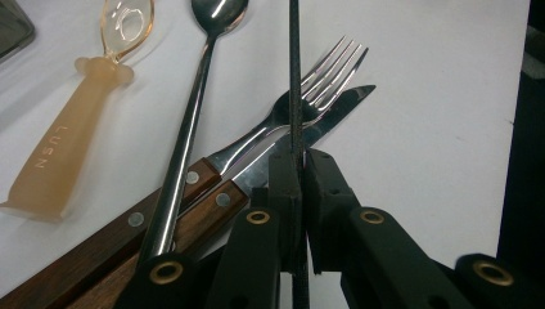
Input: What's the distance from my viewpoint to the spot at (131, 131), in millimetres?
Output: The distance from the camera to the spot at (131, 131) is 134 mm.
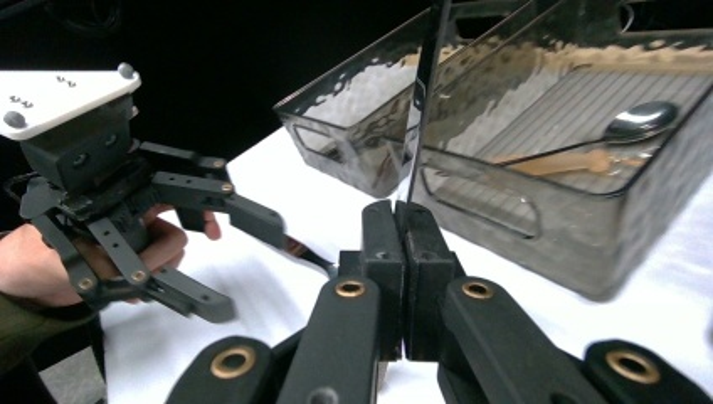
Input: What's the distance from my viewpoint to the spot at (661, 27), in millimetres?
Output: The distance from the camera to the spot at (661, 27) is 310 mm.
